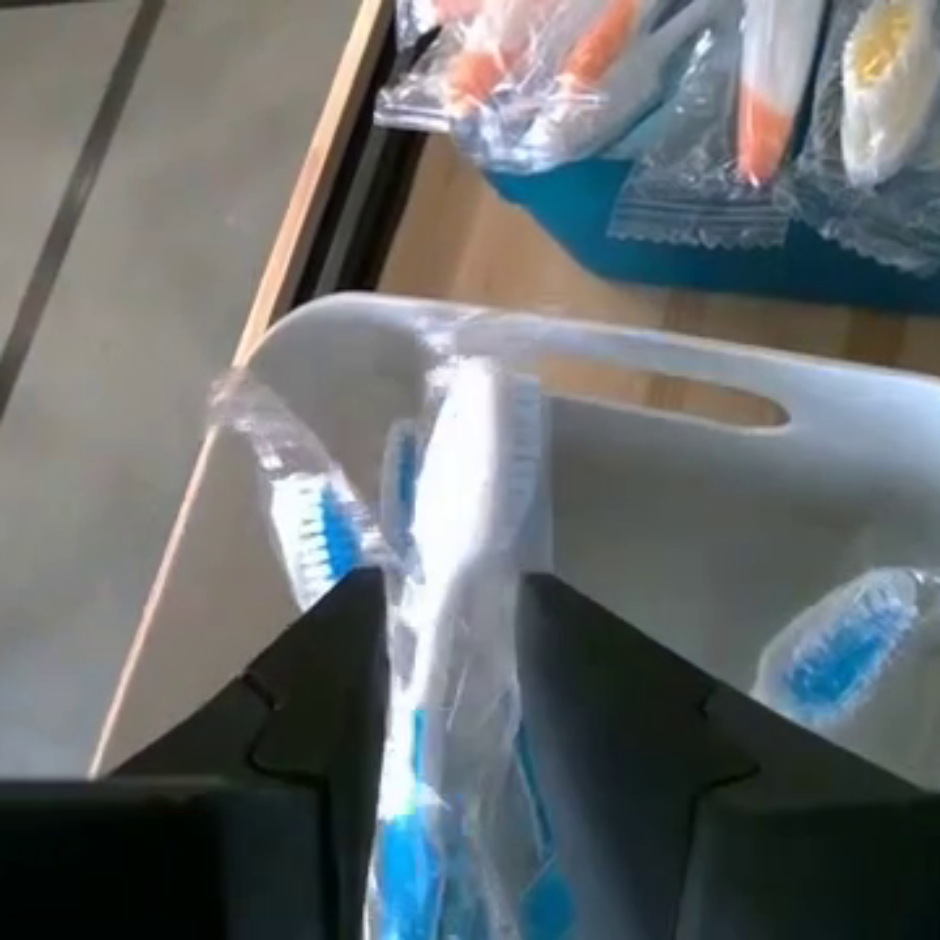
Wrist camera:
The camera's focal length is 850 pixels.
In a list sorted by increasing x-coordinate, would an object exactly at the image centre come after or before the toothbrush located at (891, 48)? before
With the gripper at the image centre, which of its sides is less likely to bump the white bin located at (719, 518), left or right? left
